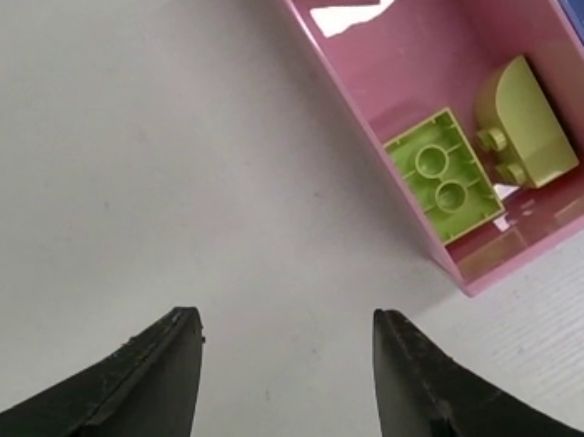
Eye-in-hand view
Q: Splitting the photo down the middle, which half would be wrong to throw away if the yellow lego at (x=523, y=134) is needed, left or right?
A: Right.
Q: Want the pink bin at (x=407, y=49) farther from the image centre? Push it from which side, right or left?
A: Left.
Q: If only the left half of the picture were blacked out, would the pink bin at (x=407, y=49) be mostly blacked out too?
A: No.
